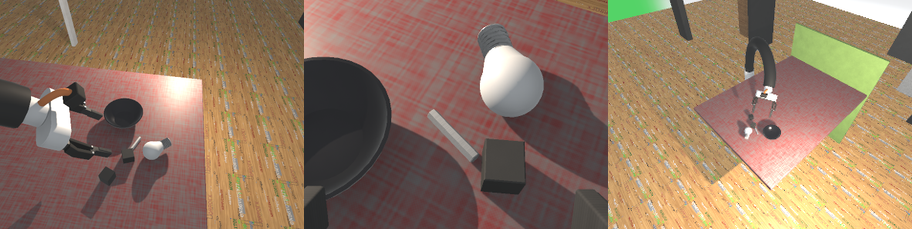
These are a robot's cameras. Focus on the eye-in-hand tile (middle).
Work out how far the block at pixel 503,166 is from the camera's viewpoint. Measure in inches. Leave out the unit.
7.7
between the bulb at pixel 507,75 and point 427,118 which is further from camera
point 427,118
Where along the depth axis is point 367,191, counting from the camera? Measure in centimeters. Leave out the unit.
21.0
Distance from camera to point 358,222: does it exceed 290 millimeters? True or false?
false
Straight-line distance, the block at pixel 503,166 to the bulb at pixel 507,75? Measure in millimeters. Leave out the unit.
63
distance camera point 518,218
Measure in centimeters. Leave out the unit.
20.3
